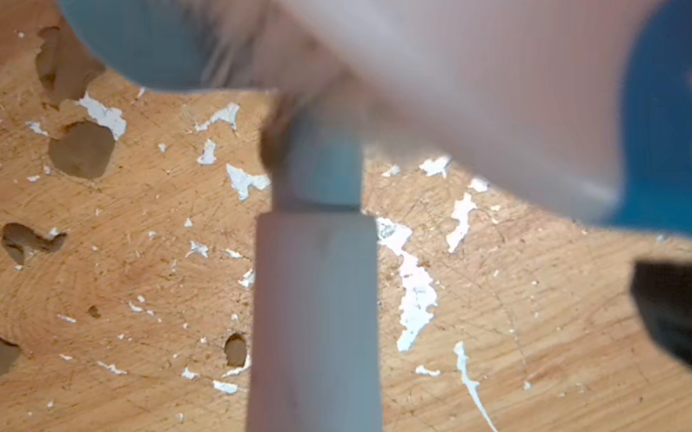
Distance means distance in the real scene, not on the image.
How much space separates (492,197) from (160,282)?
5.26 inches

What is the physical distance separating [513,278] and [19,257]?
19.5 centimetres

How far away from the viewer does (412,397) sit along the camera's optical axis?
0.258 metres

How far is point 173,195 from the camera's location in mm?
217

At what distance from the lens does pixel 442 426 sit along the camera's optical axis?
0.264 m

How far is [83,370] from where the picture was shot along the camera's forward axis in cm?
23.6

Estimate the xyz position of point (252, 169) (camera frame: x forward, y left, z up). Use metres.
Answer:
(0.218, 0.036, 0.017)

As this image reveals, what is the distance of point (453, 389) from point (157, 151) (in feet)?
0.511

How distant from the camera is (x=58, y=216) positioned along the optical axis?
0.704 ft

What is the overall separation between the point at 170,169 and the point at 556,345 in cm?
17.4

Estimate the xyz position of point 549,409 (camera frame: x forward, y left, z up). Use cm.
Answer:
(26.7, -8.8, -8.0)

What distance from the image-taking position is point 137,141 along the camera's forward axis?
0.209 meters

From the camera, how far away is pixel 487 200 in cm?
23.2

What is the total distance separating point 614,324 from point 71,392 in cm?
23.0

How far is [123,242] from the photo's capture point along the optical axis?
0.221 m

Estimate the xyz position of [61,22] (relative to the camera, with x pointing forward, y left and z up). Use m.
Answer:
(0.194, 0.099, 0.063)

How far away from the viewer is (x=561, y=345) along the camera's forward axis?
0.257 metres
